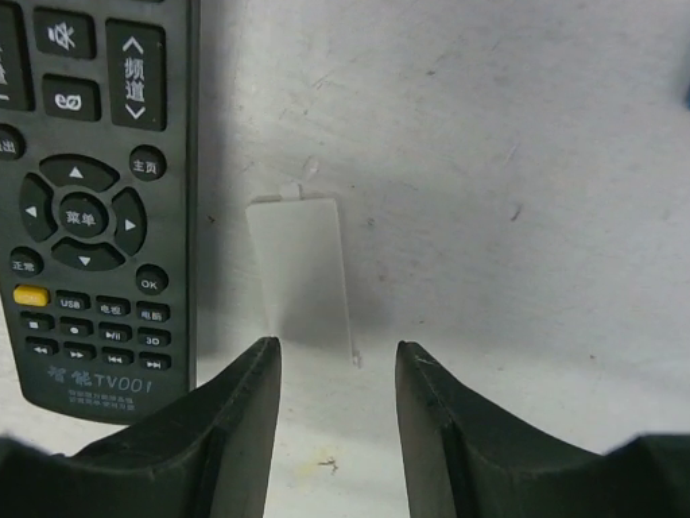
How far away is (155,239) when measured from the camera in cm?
11.9

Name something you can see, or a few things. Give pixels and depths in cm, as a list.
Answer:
- small flat white plastic panel [299,265]: 14.8 cm

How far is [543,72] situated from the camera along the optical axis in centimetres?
12.0

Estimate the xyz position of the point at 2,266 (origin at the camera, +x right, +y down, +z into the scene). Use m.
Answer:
(-0.081, 0.002, 0.125)

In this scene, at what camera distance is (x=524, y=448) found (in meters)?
0.07

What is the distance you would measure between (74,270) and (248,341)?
0.06 meters

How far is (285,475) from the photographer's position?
0.20m

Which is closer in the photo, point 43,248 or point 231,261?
point 43,248

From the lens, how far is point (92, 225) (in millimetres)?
117

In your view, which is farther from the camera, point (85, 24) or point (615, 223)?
point (615, 223)

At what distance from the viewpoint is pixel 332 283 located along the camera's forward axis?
152mm

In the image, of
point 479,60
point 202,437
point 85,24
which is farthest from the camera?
point 479,60

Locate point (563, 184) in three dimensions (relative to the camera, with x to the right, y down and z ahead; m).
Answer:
(0.055, -0.019, 0.134)

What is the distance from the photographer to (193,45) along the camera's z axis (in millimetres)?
102

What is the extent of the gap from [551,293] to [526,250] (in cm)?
1.7

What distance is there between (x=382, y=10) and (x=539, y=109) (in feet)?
0.14

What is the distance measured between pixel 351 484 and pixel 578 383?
0.304ft

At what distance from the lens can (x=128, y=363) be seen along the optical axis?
0.14 metres
